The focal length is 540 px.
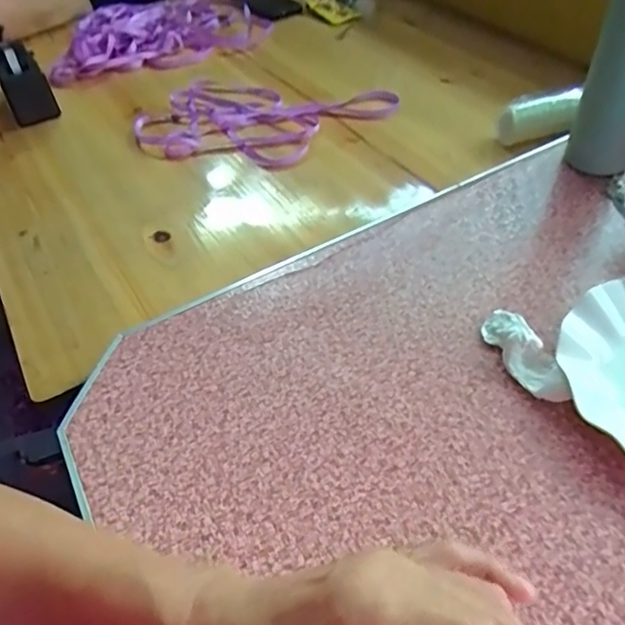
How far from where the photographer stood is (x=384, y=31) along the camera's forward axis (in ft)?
3.130

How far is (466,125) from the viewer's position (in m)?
0.767

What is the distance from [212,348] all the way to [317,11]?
0.752 meters

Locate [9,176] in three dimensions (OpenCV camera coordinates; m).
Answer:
(-0.393, -0.177, 0.707)

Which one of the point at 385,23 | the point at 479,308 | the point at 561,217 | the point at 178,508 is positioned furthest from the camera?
the point at 385,23

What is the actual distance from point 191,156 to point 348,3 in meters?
0.455

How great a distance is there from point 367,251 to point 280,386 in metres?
0.167

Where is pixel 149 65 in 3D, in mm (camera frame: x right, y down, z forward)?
(-262, -396, 872)

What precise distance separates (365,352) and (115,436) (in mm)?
202

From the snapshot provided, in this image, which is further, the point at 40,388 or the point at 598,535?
the point at 40,388

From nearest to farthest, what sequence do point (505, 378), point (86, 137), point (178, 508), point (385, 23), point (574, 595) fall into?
1. point (574, 595)
2. point (178, 508)
3. point (505, 378)
4. point (86, 137)
5. point (385, 23)

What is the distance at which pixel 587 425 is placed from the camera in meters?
0.382

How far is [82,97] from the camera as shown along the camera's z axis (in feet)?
2.775

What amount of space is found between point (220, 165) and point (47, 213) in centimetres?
21.1

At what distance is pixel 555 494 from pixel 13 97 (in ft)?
2.825

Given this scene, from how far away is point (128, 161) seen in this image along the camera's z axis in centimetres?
69.3

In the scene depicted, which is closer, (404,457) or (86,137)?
(404,457)

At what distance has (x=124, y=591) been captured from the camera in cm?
25.3

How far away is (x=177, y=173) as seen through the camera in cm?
67.0

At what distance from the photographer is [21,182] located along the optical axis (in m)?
0.696

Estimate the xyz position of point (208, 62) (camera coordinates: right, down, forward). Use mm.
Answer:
(-165, -398, 864)

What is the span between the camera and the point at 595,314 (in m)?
0.429

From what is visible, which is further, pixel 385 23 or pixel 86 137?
pixel 385 23
